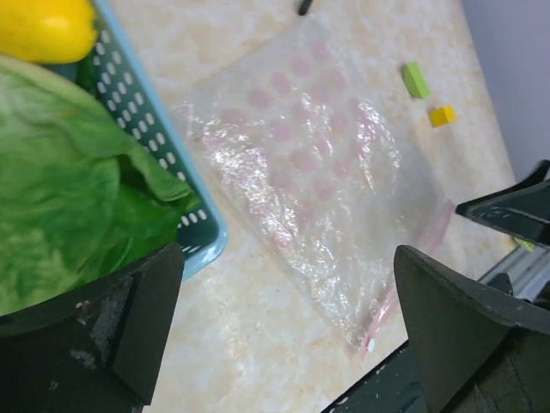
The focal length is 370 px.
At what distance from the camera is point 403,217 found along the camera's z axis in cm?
49.1

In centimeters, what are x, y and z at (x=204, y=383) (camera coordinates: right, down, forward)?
(-6.0, 15.1, 31.7)

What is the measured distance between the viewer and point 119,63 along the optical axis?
0.809ft

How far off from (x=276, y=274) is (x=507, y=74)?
2.125ft

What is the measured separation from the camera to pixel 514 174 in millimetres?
690

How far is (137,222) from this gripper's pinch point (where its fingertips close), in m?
0.089

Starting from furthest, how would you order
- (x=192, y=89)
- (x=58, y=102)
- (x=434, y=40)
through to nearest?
1. (x=434, y=40)
2. (x=192, y=89)
3. (x=58, y=102)

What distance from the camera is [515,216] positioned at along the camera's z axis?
356mm

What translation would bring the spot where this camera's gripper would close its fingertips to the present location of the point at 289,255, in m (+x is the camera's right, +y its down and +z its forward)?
(0.011, 0.032, 0.234)

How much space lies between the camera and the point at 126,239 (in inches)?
7.61

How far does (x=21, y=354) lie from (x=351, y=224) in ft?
1.308

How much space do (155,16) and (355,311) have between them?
366mm

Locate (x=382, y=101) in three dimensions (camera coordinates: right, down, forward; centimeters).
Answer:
(14.8, -14.3, 50.5)

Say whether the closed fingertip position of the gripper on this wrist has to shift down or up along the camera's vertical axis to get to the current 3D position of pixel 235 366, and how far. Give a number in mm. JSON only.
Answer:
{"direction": "down", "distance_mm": 125}

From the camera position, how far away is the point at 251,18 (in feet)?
1.323

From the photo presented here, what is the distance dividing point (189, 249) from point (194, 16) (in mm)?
241

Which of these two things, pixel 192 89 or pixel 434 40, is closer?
pixel 192 89

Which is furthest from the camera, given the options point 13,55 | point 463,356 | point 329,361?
point 329,361

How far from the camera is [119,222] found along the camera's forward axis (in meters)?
0.188

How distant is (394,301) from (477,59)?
503 mm

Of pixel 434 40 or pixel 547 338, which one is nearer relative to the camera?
pixel 547 338

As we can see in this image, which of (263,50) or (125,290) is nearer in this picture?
(125,290)

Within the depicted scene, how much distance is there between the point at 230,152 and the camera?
0.365 metres

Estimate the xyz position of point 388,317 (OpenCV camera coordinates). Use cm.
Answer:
(13.9, 13.5, 44.8)

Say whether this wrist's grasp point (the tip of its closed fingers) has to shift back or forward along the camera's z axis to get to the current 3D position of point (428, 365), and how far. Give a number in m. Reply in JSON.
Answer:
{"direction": "back", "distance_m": 0.038}

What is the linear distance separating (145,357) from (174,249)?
4.1cm

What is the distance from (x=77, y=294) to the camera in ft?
0.308
